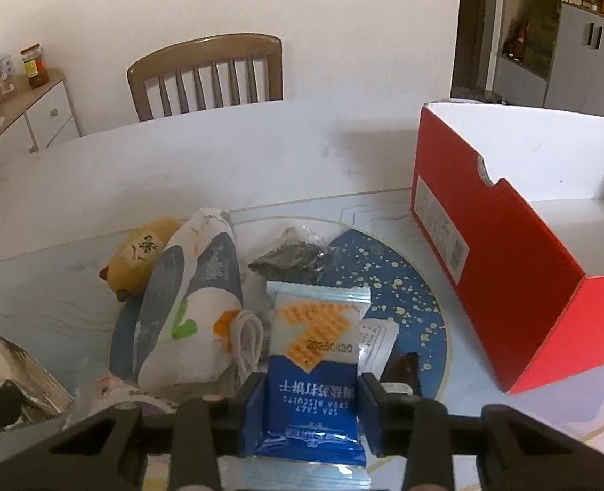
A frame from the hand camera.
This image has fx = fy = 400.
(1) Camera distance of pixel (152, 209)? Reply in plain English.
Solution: 39.7 centimetres or so.
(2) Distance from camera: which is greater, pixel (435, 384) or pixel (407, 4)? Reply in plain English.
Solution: Pixel (407, 4), by depth.
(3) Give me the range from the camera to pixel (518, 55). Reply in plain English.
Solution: Looks like 232.3 centimetres.
